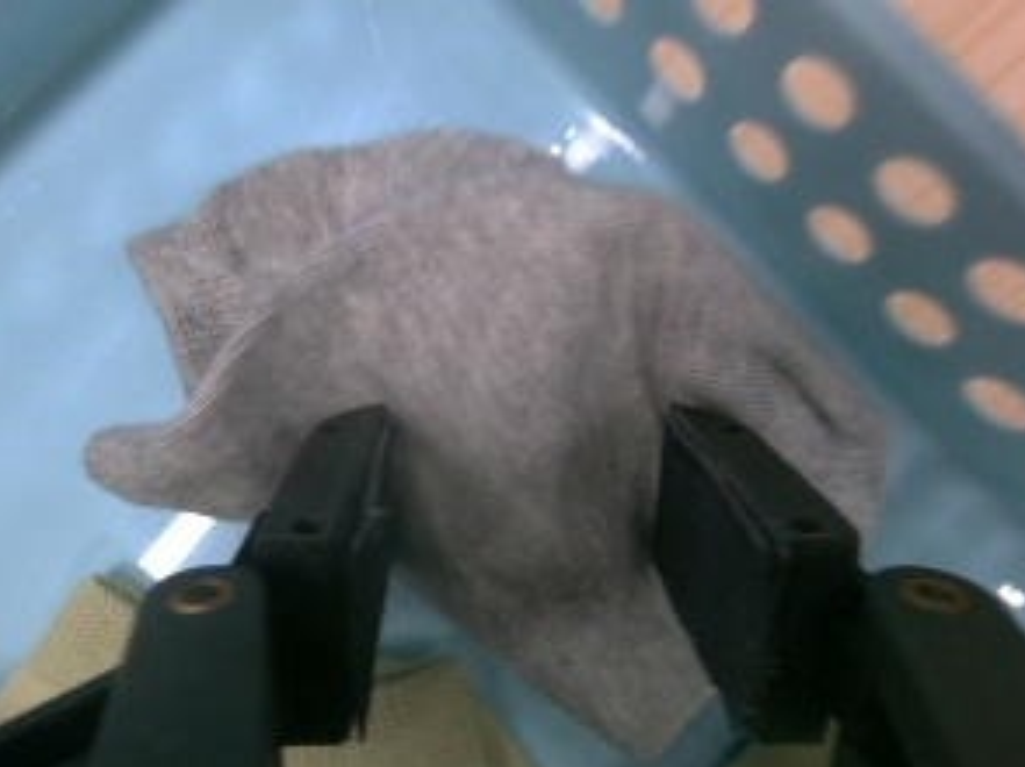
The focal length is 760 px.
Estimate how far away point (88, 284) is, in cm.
11.9
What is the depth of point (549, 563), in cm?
9.4
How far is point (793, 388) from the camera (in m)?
0.10
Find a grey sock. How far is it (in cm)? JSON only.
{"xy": [409, 273], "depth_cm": 9.4}
